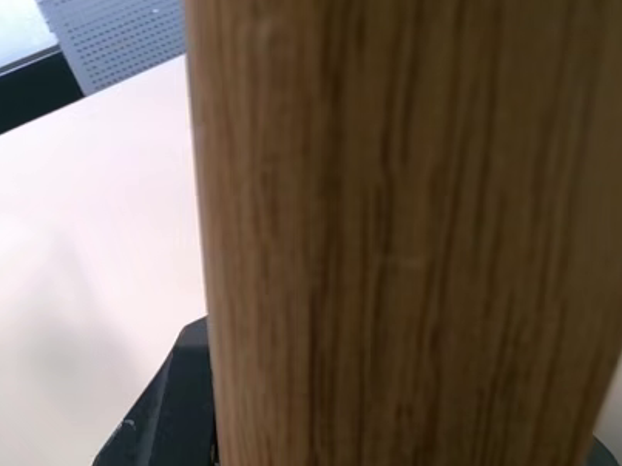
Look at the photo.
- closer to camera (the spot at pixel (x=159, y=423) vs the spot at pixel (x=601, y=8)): The spot at pixel (x=601, y=8).
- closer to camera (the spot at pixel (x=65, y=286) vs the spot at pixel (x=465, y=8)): The spot at pixel (x=465, y=8).
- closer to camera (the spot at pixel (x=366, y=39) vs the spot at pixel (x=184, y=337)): The spot at pixel (x=366, y=39).
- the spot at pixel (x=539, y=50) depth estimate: 1.7 inches.
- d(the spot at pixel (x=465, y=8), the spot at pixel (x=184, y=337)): 2.1 inches.
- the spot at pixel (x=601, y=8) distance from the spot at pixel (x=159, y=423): 2.1 inches.
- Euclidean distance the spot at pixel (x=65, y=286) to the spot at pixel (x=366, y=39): 13.4 inches.
